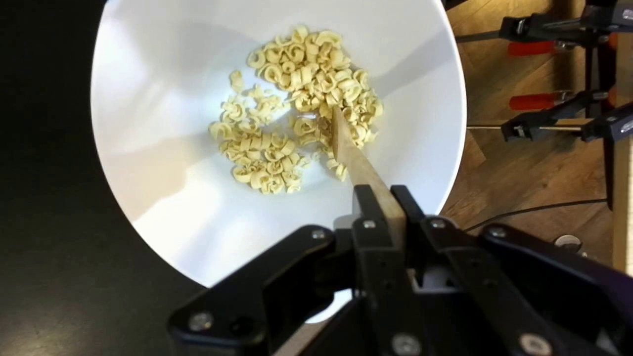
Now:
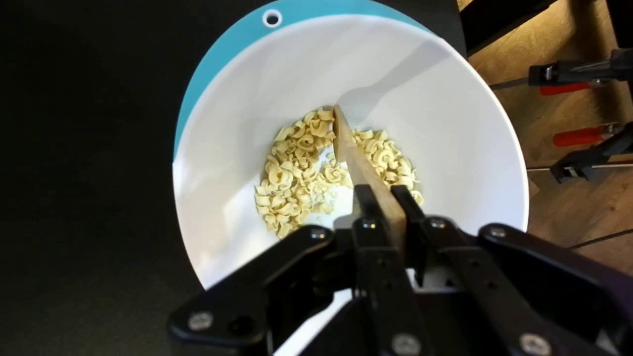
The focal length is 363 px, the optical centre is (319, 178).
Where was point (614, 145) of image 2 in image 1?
[563, 110]
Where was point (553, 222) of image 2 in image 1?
[492, 190]
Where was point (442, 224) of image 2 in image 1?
on the gripper
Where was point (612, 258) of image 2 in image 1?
[534, 229]
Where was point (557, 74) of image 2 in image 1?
[528, 29]
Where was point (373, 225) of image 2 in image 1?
on the gripper
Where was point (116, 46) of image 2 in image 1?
out of view
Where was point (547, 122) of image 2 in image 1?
[506, 95]
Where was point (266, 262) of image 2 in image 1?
on the gripper
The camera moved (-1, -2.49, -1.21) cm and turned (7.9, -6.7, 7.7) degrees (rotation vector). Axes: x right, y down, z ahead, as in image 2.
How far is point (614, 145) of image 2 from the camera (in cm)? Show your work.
Same point in image 1: (563, 110)
Lens distortion: small
With the camera's turn undone = (563, 110) rotated by (-7.9, 6.7, -7.7) degrees = (614, 120)
Parallax in y = 120 - 145 = -25 px
Pixels from centre = 120 - 178 = -58 px
Depth = (focal length × move down - pixels from centre × move ahead) / parallax = (363 × (-2.49) - (-58) × (-1.21)) / (-25) = (-903.87 - 70.18) / (-25) = -974.05 / (-25) = 39.0 cm
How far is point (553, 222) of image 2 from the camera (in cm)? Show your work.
Same point in image 1: (492, 190)
Lens distortion: small
With the camera's turn undone = (492, 190) rotated by (-7.9, 6.7, -7.7) degrees = (553, 215)
Parallax in y = 215 - 222 = -7 px, too small to triangulate
Depth by eye ≈ 130.9 cm
